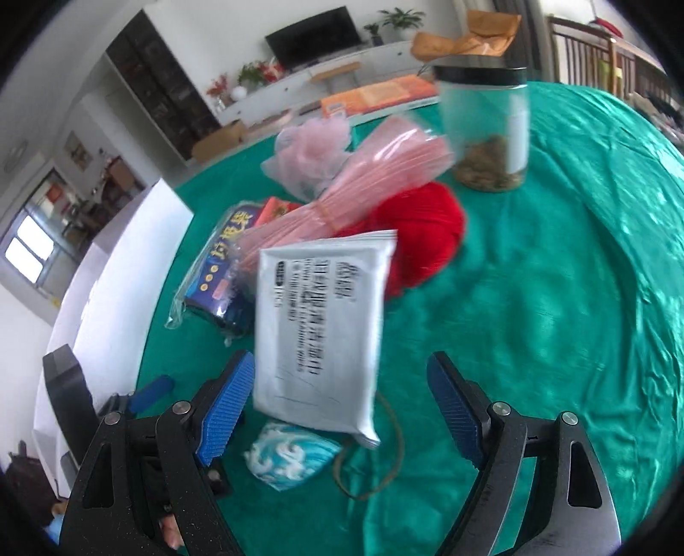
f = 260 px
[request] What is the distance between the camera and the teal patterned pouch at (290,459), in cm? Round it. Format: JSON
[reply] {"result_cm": 12}
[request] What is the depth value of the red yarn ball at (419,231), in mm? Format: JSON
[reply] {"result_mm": 147}
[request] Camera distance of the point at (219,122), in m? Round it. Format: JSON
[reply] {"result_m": 2.39}
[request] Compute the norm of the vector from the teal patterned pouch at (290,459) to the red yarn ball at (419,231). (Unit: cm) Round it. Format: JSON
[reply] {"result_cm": 15}
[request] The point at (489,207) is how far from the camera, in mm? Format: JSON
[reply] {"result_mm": 196}
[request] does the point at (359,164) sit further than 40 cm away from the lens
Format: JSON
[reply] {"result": false}
